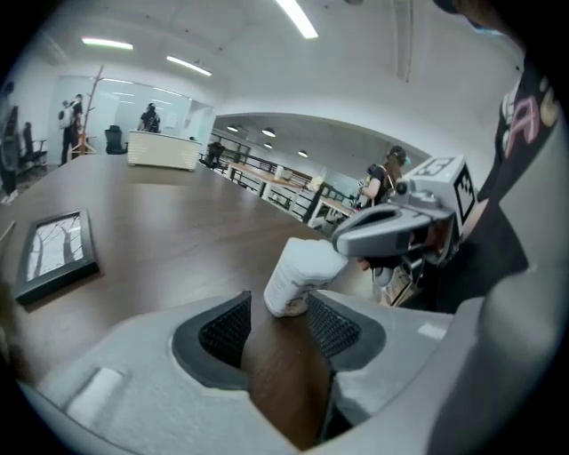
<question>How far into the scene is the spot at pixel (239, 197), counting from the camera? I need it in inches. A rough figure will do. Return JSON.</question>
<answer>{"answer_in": 18}</answer>
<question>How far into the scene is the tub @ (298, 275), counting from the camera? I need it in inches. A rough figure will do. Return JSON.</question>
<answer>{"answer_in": 4}</answer>
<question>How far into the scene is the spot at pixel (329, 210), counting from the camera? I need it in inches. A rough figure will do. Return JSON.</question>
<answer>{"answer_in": 133}</answer>
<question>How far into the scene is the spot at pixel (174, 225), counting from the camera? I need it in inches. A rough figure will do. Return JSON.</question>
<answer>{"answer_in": 8}</answer>
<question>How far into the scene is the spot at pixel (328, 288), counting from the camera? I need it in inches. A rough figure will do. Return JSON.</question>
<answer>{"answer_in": 8}</answer>
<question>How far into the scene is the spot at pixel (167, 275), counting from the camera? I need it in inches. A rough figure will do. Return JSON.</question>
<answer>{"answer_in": 5}</answer>
